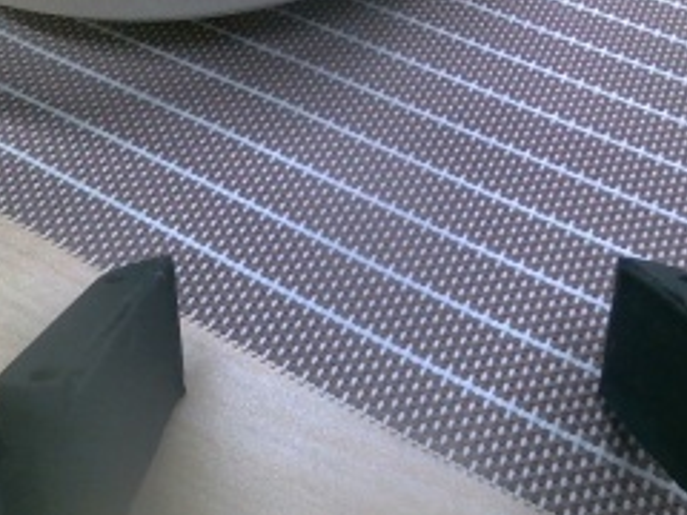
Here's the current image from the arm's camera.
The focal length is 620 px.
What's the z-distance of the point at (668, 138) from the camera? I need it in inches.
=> 5.2
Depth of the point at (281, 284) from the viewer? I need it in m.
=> 0.114
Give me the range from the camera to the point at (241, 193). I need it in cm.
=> 12.4
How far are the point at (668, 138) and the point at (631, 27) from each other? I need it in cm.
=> 3.5
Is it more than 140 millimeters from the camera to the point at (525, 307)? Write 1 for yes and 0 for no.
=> 0
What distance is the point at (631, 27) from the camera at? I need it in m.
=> 0.150
